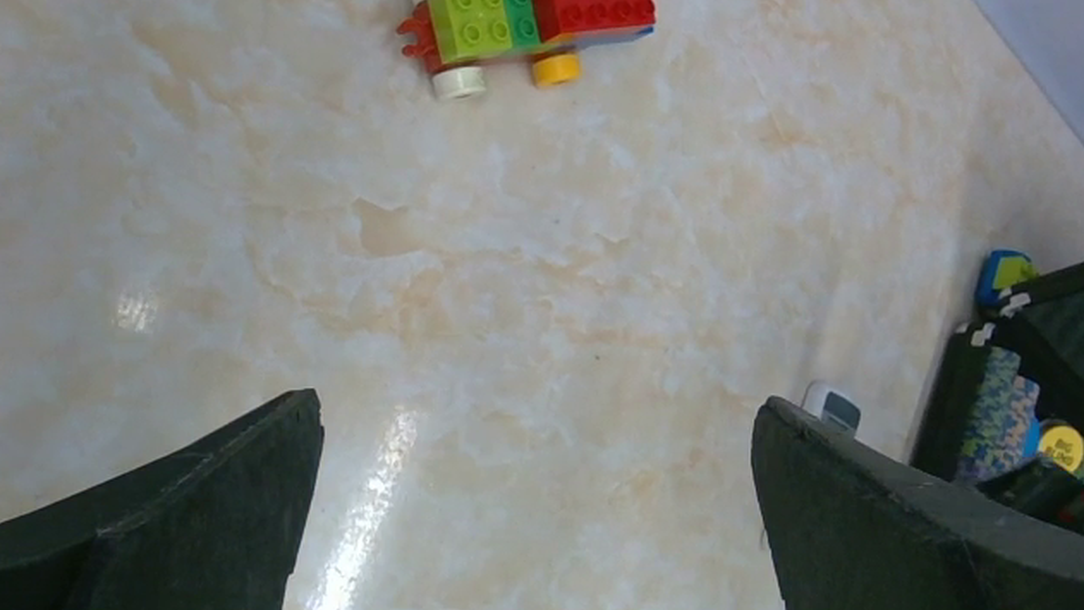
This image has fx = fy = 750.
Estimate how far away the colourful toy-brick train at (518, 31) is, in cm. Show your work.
Real size ≈ 12.6 cm
Edge pixels: (413, 36), (653, 25)
Size in the image = √((653 − 413)² + (36 − 25)²) = 240 px
Depth = focal length × real size ÷ size in the image = 750 × 12.6 ÷ 240 = 39.4 cm
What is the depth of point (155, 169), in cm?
32.9
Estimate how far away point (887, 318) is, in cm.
61.4
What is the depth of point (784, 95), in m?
0.54
